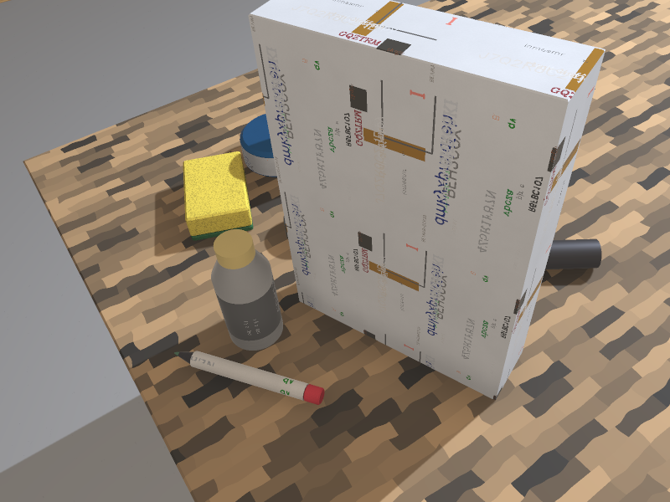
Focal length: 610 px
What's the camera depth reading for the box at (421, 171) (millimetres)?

Looks like 363 mm.

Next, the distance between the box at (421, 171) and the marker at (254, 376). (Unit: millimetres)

~231 mm

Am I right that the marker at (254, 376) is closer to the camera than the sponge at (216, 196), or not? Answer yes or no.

Yes

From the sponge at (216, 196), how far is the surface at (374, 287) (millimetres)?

Just about 228 mm.

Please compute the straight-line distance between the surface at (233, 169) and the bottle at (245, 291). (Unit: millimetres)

About 217 mm.

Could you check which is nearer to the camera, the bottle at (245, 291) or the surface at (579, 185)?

The bottle at (245, 291).

